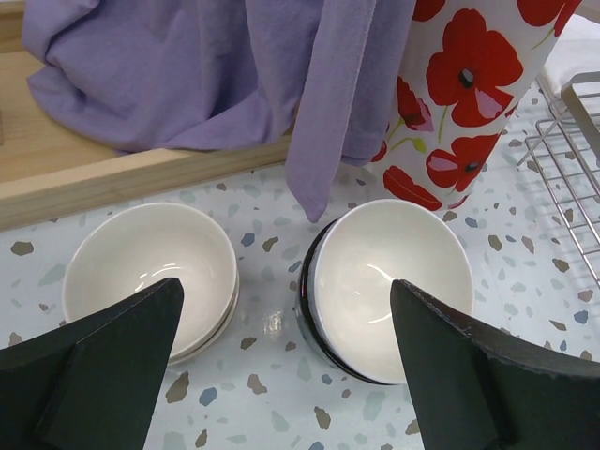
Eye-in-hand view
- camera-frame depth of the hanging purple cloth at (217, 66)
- 0.293 m
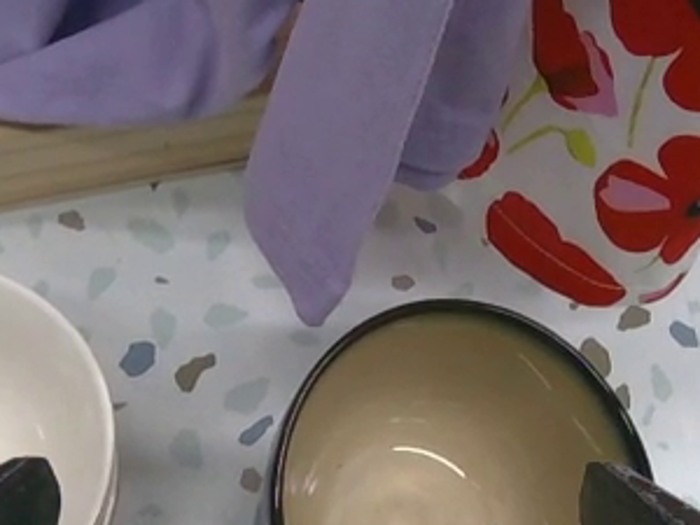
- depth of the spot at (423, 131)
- 0.275 m
